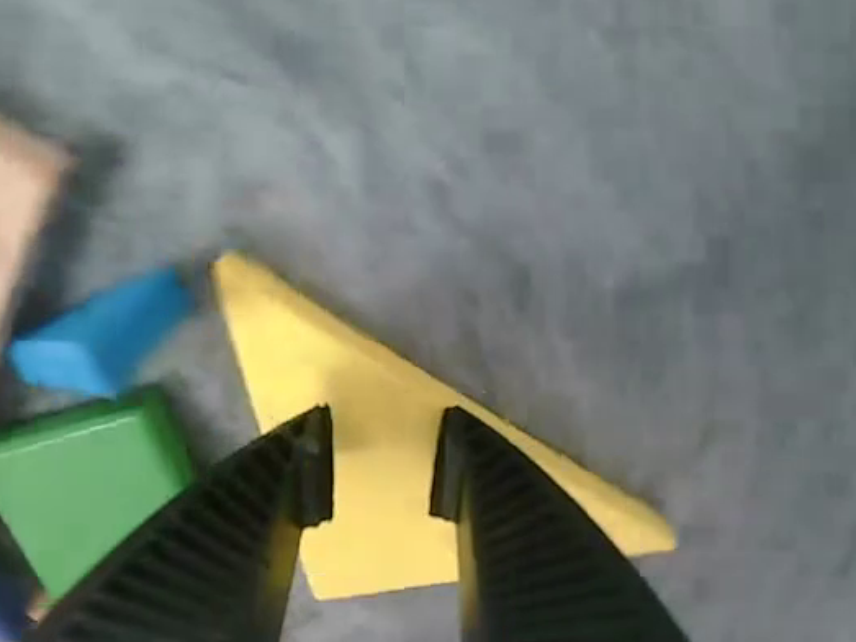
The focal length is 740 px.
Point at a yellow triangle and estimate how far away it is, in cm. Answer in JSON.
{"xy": [395, 462], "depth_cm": 13.7}
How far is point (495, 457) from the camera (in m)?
0.111
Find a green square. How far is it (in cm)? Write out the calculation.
Position in the image: (85, 479)
Edges: (9, 526), (182, 426)
Span in the image = sqrt((182 - 9)**2 + (526 - 426)**2) = 200 px
Physical span ~ 3.5 cm
Distance from the camera = focal length * physical span / span in the image = 740 * 3.5 / 200 = 12.9 cm
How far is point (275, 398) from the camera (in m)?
0.131
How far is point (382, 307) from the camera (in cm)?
12.7
